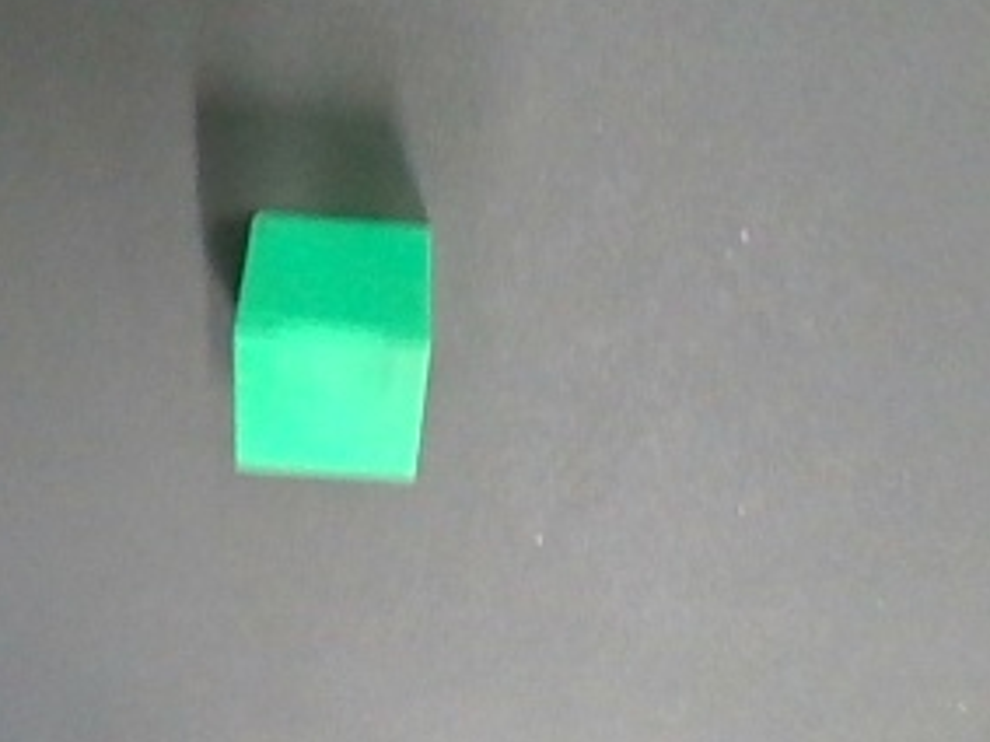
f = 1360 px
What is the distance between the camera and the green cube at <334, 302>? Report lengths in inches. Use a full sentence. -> The green cube at <334, 302> sits 9.6 inches from the camera.
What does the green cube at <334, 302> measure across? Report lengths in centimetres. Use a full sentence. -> The estimated width of the green cube at <334, 302> is 3.4 centimetres.
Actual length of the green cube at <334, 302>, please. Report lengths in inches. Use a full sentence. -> Tip to tip, the green cube at <334, 302> measures about 1.9 inches.
